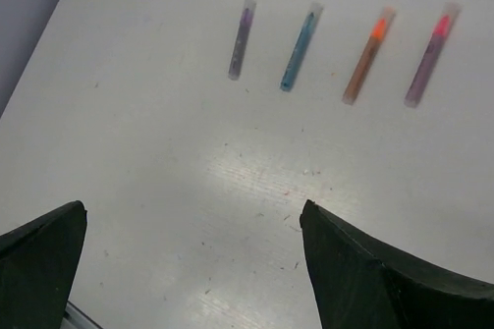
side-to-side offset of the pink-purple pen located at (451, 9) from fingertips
right by 265 mm
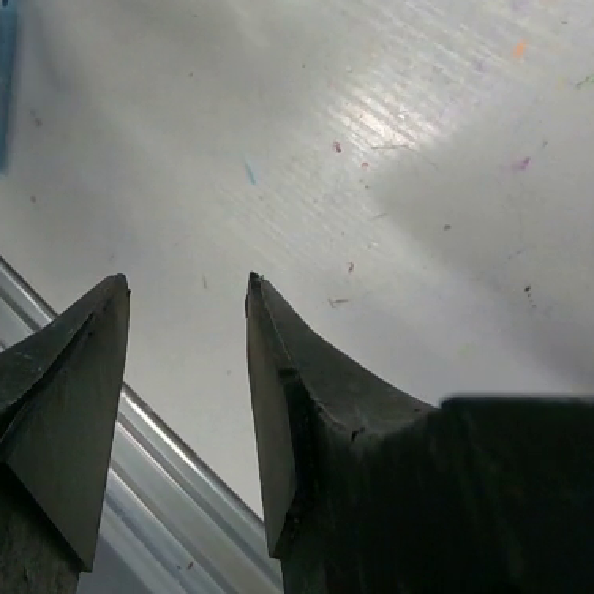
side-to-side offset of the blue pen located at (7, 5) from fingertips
left by 89 mm
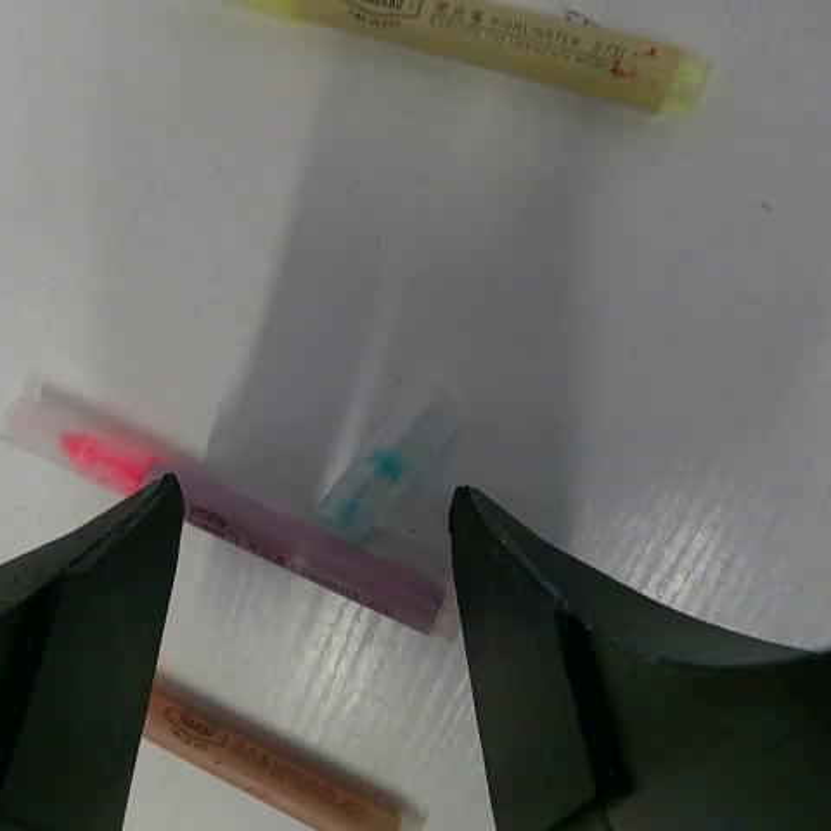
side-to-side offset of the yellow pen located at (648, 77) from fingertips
right by 63 mm
